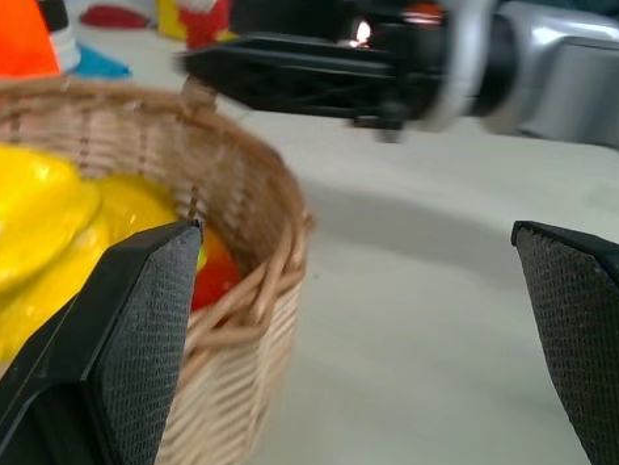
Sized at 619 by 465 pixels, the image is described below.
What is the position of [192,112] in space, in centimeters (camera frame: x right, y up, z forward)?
(-5.8, 6.0, 25.6)

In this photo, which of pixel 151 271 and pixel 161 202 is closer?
pixel 151 271

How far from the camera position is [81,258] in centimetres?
17.9

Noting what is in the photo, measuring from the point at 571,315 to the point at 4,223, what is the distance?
0.527ft

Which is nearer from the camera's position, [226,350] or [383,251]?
[226,350]

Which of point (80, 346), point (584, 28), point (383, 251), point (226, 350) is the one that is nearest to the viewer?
point (80, 346)

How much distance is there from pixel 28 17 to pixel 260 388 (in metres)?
0.342

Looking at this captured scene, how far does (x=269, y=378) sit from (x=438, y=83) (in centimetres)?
13.7

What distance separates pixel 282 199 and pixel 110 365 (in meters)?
0.151

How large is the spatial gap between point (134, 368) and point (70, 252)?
0.121 meters

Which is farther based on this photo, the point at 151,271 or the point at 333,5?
the point at 333,5

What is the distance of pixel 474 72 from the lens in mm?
199

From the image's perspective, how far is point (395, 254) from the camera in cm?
34.5

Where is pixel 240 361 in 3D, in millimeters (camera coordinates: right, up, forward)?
(-22, -42, 170)

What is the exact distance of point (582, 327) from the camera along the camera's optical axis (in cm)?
8.0

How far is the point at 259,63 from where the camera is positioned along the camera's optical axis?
0.567 ft

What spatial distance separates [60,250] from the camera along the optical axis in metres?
0.172

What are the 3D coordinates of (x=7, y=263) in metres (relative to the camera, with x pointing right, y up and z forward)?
(-0.093, -0.009, 0.159)

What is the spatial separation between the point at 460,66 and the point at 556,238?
0.129 meters

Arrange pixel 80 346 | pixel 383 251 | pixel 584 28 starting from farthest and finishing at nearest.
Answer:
pixel 383 251, pixel 584 28, pixel 80 346

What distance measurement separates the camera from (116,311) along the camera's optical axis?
0.067m

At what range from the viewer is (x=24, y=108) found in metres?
0.247

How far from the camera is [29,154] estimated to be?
0.177 meters
